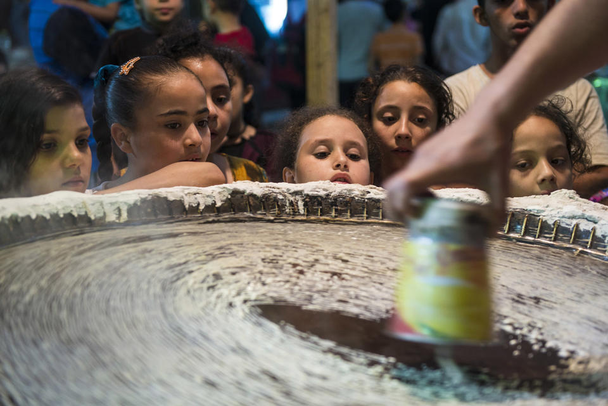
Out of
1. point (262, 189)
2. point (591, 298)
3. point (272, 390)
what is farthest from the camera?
point (262, 189)

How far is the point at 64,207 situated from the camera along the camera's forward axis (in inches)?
41.7

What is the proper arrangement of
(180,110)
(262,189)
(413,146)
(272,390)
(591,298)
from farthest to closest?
(413,146) > (180,110) > (262,189) > (591,298) > (272,390)

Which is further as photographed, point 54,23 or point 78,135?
point 54,23

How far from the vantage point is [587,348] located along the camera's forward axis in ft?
2.43

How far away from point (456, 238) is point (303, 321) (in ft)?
0.83

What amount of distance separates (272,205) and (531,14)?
4.27 ft

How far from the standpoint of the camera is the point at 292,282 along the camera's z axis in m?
0.93

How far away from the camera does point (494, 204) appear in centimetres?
66

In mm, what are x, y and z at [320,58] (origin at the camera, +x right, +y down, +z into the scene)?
(95, -844, 3617)

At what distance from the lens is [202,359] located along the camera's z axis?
2.16ft

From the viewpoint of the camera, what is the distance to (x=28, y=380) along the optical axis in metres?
0.60

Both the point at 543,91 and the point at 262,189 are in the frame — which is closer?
the point at 543,91

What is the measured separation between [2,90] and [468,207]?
124 centimetres

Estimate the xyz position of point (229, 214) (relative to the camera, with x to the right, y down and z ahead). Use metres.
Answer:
(-0.15, 0.02, 1.26)

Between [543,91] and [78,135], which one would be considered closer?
[543,91]

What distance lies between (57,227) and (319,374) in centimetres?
59

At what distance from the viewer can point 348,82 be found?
386 centimetres

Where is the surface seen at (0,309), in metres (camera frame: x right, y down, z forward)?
(-0.36, 0.13, 0.73)

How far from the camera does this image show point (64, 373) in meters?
0.62

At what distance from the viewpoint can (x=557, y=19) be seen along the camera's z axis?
0.68m

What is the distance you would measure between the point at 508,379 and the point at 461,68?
332 centimetres

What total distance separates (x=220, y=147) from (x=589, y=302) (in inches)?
67.2
